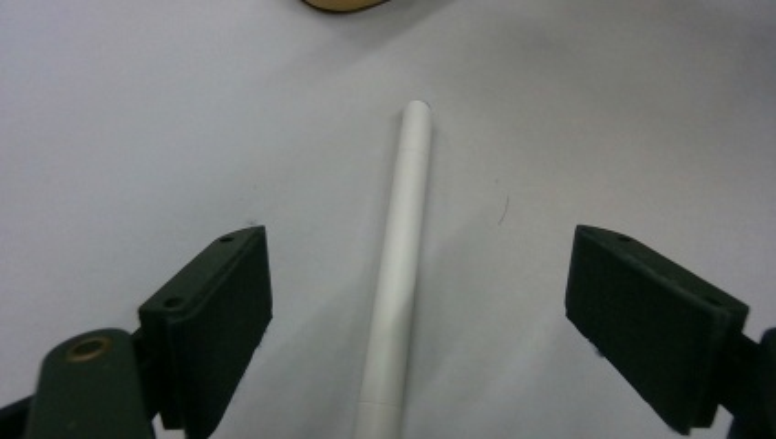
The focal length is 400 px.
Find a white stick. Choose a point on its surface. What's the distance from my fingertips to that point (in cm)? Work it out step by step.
Where the fingertips would meet: at (421, 246), depth ≈ 11.4 cm
White stick: at (377, 416), depth ≈ 11.4 cm
Forward = object depth − fingertip depth = 11.4 − 11.4 = 0.0 cm
Right of the fingertips ≈ -1.2 cm
Down from the fingertips ≈ 4.9 cm
Total distance = √(forward² + right² + down²) = √(0.0² + (-1.2)² + 4.9²) = 5.0 cm
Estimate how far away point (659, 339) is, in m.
0.071
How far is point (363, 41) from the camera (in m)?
0.201
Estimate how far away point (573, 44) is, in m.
0.214
